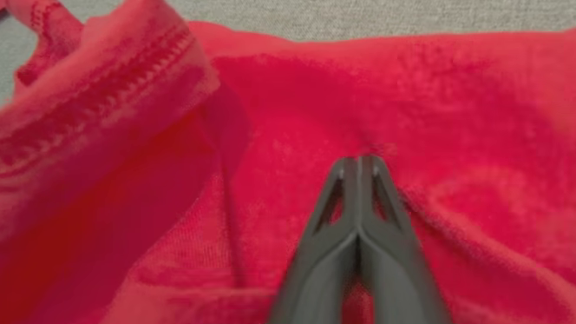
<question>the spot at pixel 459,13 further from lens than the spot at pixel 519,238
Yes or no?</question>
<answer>Yes</answer>
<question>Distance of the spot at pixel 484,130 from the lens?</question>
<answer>0.109 meters</answer>
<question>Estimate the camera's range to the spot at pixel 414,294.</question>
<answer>0.068 meters</answer>
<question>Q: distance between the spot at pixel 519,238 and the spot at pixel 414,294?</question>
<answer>0.046 meters</answer>
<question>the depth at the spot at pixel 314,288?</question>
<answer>0.072 meters</answer>
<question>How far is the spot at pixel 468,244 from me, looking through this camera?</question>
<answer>0.098 meters</answer>
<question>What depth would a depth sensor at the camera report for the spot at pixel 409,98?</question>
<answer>0.113 meters</answer>
